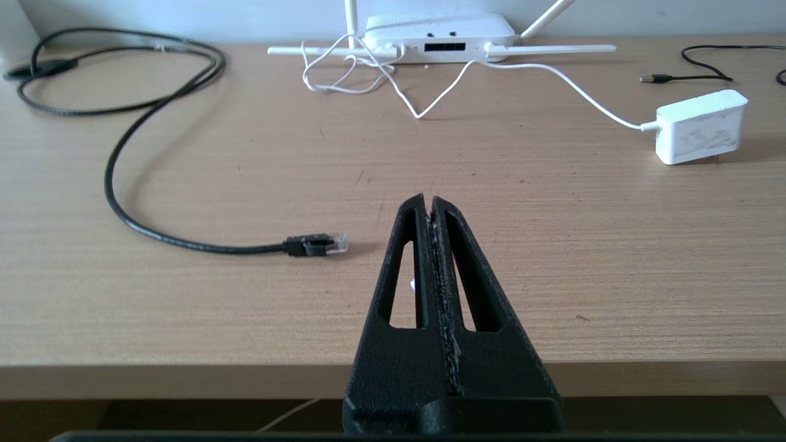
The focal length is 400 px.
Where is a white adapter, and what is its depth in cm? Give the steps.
Position in the image: (700, 121)
Edges: (694, 98), (709, 156)
Apparent size = √((709 - 694)² + (156 - 98)²) = 60 px
True size ≈ 5.1 cm
Depth = focal length × true size / apparent size = 400 × 5.1 / 60 = 34.0 cm
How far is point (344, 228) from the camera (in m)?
0.286
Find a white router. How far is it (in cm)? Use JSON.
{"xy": [457, 38], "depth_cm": 50.5}
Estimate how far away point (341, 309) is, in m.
0.234
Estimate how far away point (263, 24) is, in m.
0.618
